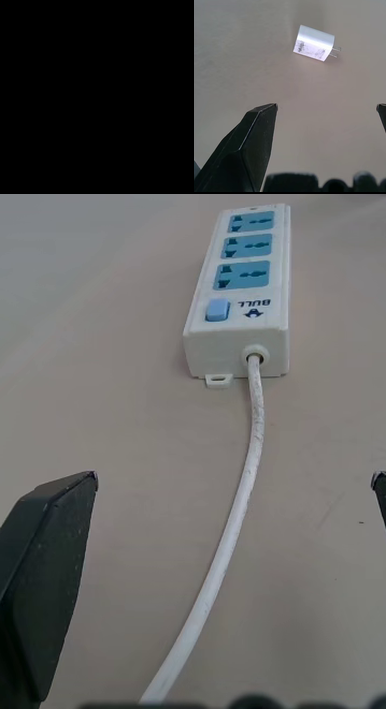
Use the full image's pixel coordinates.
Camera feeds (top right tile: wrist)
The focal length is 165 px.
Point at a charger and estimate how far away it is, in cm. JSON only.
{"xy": [313, 42], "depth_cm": 21.2}
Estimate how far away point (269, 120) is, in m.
0.088
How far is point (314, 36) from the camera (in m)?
0.211
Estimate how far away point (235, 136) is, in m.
0.063
